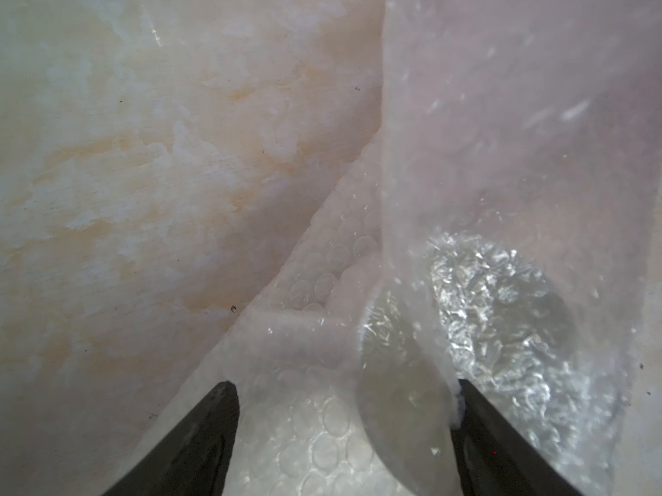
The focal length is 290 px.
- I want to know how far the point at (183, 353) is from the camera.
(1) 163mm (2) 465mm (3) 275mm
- 1
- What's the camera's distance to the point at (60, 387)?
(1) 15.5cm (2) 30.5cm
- 1
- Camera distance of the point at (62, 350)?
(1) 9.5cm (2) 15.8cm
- 2
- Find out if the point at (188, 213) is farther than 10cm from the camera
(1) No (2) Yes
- 2
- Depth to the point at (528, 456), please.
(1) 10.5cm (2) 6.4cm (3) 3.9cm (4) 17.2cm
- 2
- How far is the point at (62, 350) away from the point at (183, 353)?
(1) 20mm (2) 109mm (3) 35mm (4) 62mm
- 4
